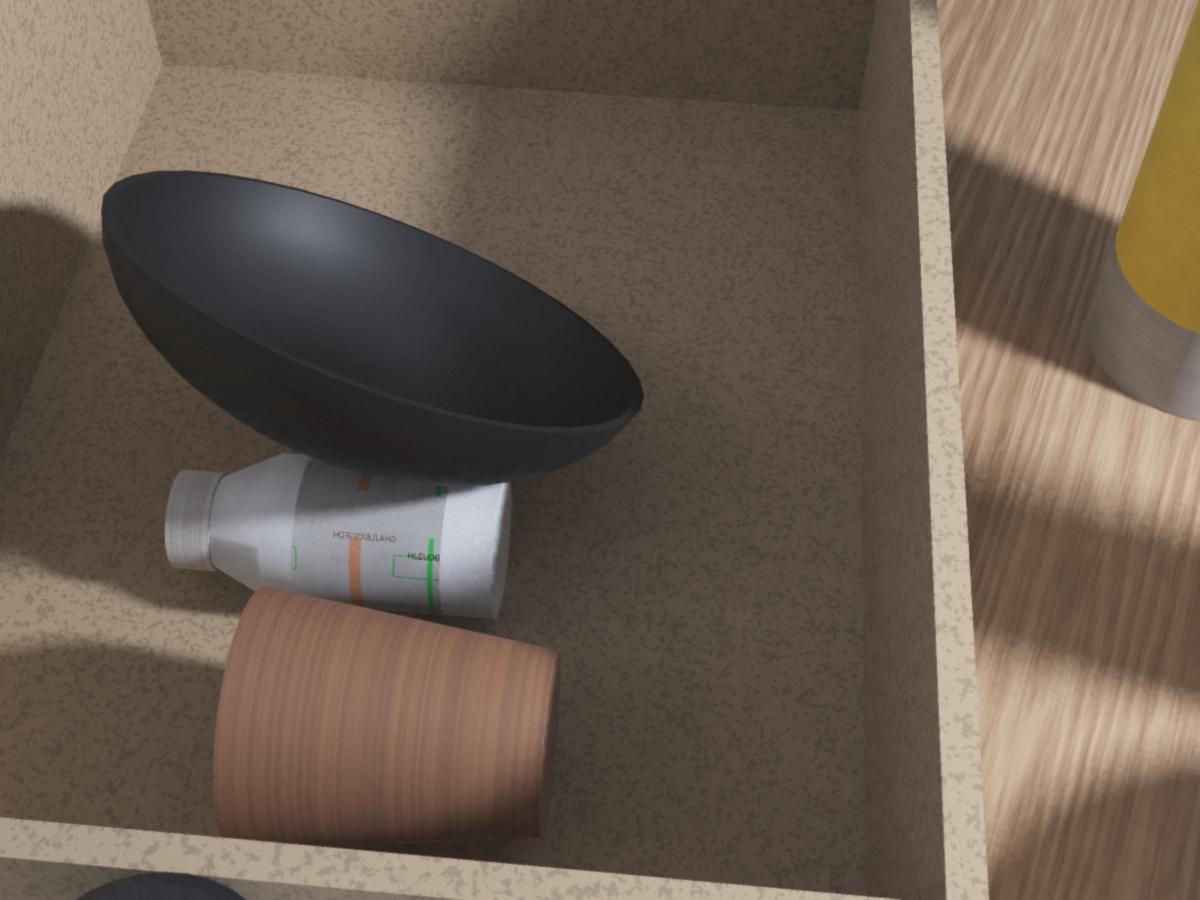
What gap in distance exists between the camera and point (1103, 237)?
0.612 metres

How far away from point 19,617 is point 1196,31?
15.51 inches

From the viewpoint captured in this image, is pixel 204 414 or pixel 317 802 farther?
pixel 204 414

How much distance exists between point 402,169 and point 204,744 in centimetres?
25.1

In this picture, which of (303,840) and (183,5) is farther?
(183,5)

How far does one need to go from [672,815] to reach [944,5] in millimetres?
400

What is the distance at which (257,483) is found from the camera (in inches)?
18.86

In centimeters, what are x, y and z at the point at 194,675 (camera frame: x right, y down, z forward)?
(-12.1, 6.7, 48.8)

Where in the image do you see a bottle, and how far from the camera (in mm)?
(345, 536), 471 mm

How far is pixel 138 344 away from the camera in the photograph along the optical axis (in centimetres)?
57.1

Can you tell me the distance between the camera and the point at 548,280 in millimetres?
592

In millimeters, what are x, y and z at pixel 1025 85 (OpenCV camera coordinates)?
(174, -149, 668)

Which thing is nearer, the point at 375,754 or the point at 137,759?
the point at 375,754

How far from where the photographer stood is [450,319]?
548 millimetres

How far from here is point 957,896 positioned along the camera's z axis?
323 mm

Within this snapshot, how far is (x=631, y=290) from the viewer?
1.933 ft

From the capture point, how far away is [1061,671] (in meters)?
0.495

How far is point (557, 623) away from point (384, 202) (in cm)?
19.9
